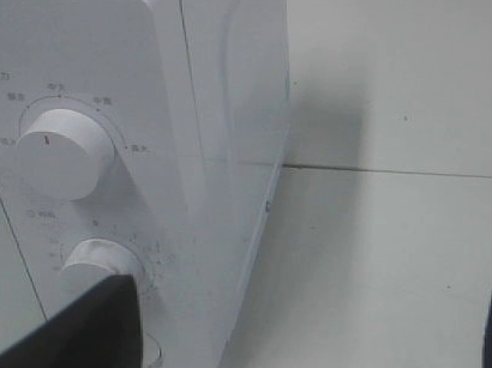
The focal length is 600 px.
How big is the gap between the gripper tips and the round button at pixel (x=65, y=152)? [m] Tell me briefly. The round button at pixel (x=65, y=152) lies roughly 0.174 metres from the fingertips.
